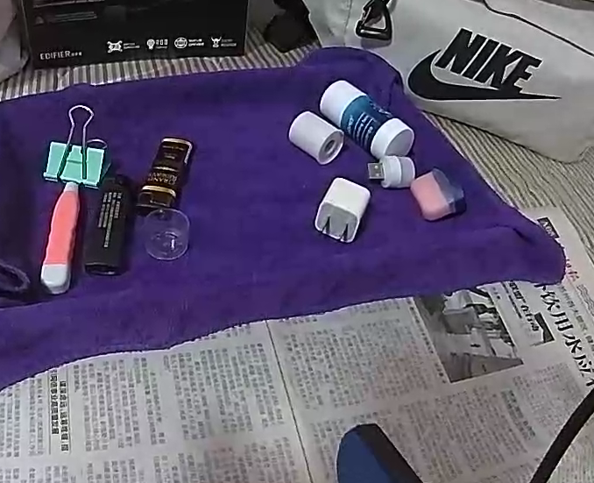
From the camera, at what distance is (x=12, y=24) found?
41.7cm

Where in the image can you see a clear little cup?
[166, 233]

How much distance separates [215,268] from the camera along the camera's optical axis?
31.7 centimetres

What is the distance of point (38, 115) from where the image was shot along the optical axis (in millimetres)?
360

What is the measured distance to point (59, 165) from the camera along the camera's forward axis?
13.43 inches

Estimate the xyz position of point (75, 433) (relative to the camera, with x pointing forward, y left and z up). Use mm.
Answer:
(234, 104, -95)

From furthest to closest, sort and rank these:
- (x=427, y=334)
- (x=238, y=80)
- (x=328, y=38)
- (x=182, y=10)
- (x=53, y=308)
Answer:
(x=328, y=38), (x=182, y=10), (x=238, y=80), (x=427, y=334), (x=53, y=308)

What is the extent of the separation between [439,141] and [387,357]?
18.5cm

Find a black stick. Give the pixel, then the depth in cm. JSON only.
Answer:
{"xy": [107, 226], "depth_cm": 31.0}

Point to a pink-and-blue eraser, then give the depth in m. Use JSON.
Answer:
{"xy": [439, 193], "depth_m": 0.374}

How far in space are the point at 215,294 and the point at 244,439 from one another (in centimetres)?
7.4

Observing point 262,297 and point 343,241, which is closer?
point 262,297

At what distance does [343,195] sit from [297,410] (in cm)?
14.1

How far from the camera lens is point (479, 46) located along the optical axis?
0.438 metres

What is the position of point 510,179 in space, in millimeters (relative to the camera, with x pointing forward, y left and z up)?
(456, -195, 56)

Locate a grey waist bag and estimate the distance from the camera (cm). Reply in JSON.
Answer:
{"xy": [486, 39], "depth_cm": 43.4}

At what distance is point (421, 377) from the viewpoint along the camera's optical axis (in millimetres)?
298

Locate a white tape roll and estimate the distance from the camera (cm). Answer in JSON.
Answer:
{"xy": [318, 136], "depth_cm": 38.9}

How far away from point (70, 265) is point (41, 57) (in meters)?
0.269

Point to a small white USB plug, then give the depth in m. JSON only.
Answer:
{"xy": [392, 171], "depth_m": 0.387}

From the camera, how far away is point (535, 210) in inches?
16.31

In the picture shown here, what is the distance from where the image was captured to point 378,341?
1.017ft

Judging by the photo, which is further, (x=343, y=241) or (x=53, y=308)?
(x=343, y=241)
